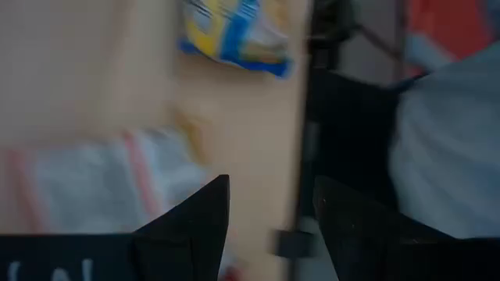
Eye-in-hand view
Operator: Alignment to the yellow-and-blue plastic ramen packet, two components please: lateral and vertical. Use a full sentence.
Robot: Getting the TCP in line with the yellow-and-blue plastic ramen packet takes 2.5 centimetres left and 7.5 centimetres up.
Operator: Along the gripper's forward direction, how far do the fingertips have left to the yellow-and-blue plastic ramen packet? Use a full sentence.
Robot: Looking down the gripper's axis, the fingertips are behind the yellow-and-blue plastic ramen packet by 15.2 centimetres.
